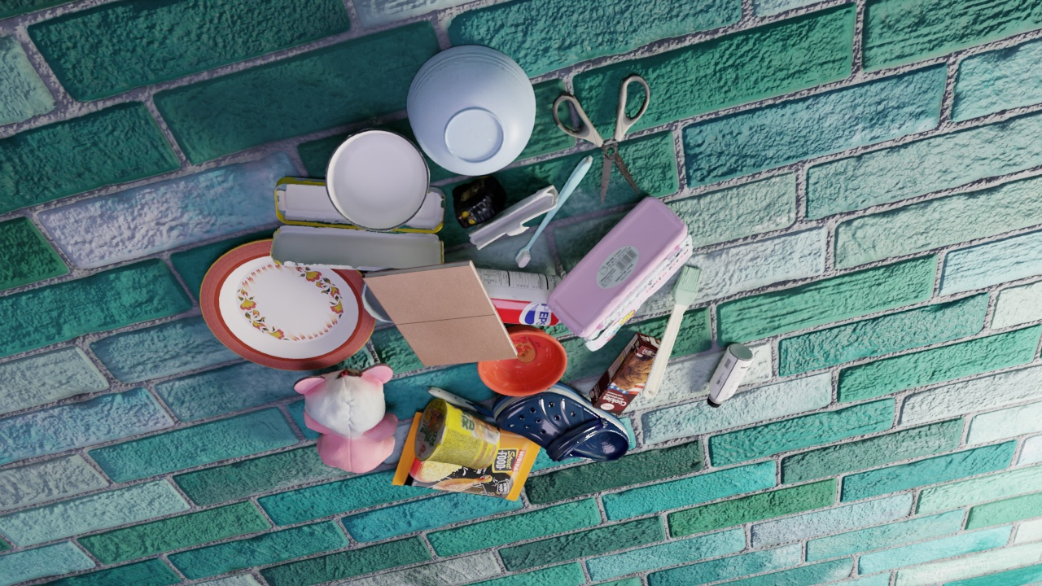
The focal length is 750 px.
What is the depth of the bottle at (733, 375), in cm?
116.7
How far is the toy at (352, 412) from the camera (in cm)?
111.6
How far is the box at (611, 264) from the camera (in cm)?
98.8
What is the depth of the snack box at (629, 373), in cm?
114.8
